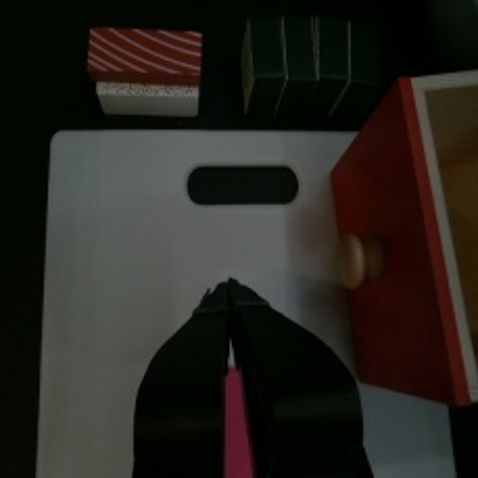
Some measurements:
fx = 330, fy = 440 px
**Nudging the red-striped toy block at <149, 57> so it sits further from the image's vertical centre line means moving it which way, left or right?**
left

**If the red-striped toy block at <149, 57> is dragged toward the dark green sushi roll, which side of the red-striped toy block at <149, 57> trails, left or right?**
left

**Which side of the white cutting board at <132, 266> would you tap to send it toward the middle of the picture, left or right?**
left

